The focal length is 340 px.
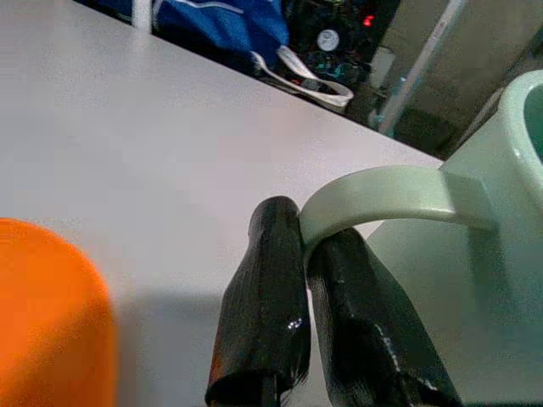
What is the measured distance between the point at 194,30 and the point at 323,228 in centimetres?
57.6

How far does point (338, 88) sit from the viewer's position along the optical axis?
636 mm

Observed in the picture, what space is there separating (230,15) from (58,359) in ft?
1.876

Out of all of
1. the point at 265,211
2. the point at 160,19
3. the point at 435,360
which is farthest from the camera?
the point at 160,19

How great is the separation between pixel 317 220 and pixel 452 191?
0.097 feet

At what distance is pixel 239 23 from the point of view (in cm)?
57.6

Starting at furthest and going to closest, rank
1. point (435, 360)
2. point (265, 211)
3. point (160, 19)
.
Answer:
point (160, 19) → point (265, 211) → point (435, 360)

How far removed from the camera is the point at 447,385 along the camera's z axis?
5.8 centimetres

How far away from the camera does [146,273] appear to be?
0.184 m

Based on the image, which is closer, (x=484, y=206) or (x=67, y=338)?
(x=484, y=206)

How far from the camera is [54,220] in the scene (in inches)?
7.39

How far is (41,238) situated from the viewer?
0.531 ft

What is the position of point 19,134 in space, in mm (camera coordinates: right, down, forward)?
(-174, -46, 238)

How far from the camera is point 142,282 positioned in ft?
0.585

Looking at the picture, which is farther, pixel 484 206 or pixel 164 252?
pixel 164 252

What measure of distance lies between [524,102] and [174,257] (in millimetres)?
175

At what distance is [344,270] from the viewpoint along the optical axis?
67 mm

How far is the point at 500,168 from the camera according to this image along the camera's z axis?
73mm

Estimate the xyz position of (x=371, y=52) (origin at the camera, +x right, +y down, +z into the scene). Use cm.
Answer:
(27.7, -40.8, 94.9)

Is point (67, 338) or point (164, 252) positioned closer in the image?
point (67, 338)

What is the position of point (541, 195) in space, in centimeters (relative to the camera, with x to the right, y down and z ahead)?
(4.9, -0.1, 6.2)

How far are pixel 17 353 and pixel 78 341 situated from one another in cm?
2.0

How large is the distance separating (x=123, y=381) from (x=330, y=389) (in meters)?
0.107
